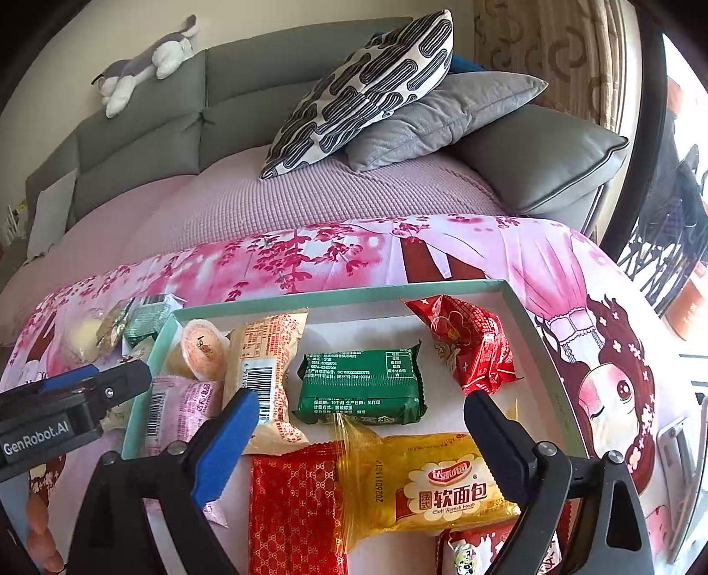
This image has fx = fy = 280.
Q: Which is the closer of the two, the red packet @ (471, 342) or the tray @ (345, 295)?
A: The red packet
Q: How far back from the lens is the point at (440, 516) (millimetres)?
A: About 82 millimetres
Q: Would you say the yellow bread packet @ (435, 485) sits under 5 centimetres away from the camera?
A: No
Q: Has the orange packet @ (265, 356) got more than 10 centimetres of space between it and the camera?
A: Yes
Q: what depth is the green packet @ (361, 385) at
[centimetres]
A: About 15 centimetres
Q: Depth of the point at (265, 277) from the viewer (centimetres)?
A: About 27 centimetres
